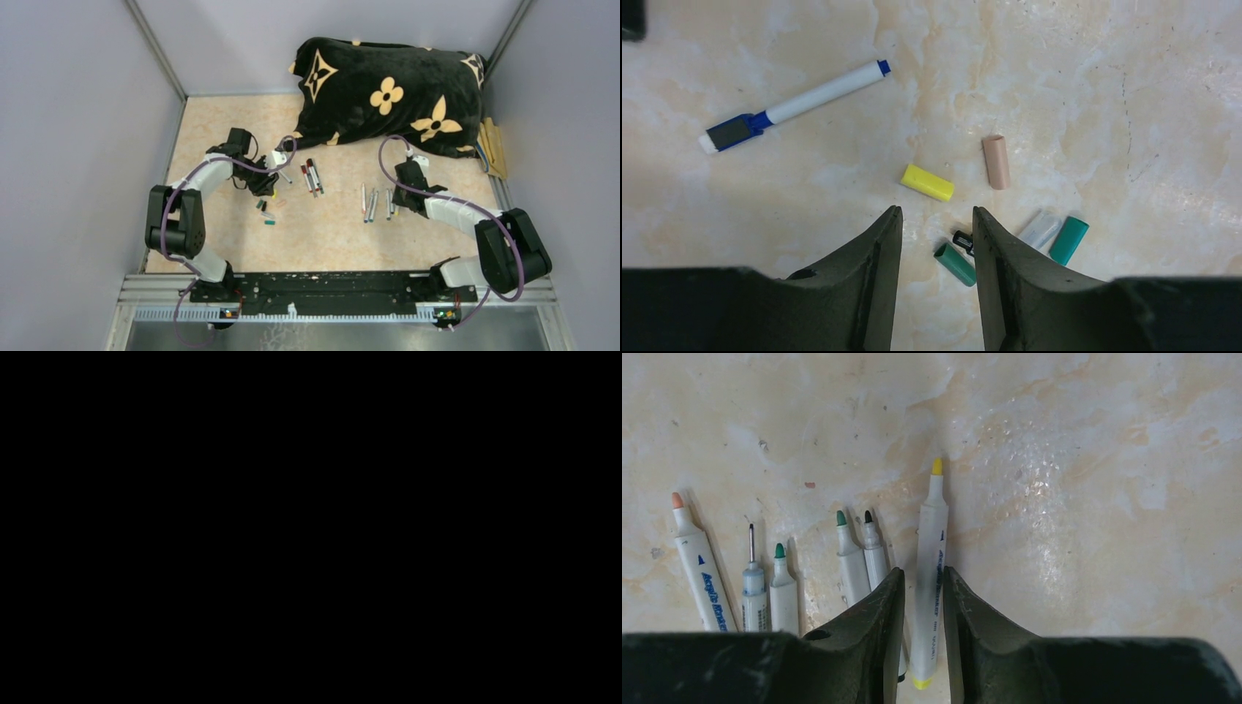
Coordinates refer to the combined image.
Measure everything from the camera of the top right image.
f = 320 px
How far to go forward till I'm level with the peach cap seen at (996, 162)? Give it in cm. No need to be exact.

4cm

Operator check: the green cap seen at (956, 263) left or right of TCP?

right

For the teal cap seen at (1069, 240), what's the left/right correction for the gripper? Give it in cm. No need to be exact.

8cm right

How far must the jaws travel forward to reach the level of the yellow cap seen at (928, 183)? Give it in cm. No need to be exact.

3cm

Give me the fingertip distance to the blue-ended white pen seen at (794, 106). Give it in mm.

98mm

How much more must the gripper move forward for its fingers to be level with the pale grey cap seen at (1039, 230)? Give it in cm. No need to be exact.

2cm

